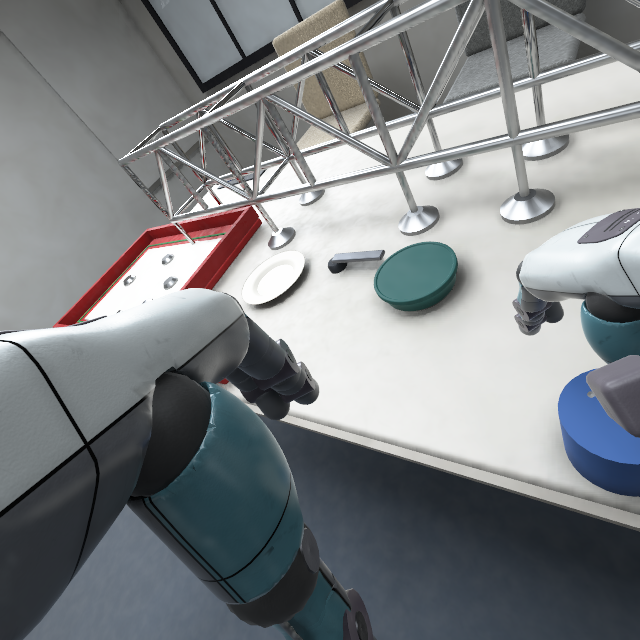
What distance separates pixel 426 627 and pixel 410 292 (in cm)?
90.1

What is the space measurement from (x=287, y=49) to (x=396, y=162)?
2.006 metres

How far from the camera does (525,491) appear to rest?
0.417m

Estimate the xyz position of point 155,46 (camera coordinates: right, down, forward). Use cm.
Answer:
(-145.0, -241.1, 335.7)

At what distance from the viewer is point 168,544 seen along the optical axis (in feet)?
0.310

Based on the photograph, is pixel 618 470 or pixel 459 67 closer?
pixel 618 470

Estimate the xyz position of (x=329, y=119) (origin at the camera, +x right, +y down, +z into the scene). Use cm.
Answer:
(6.1, -128.1, 243.2)

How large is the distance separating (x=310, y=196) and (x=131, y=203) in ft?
9.085

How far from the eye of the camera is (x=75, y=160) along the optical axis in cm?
298.7

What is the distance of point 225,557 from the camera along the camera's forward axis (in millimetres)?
95

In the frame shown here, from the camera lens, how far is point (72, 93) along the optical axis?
2.935 metres

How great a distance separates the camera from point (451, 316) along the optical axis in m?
0.630

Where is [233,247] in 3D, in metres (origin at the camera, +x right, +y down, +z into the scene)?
(-0.267, -0.224, 1.176)

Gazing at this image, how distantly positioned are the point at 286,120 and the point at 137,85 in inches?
51.87

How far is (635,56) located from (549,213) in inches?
9.50

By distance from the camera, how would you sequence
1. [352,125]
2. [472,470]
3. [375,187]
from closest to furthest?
[472,470], [375,187], [352,125]

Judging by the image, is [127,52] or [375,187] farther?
[127,52]

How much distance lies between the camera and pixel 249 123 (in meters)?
3.574

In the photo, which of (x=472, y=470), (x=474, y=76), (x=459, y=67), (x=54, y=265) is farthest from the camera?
(x=54, y=265)

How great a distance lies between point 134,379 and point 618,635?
1195 mm

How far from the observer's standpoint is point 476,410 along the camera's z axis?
0.507 m

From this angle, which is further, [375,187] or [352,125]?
[352,125]

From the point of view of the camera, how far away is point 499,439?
470 mm
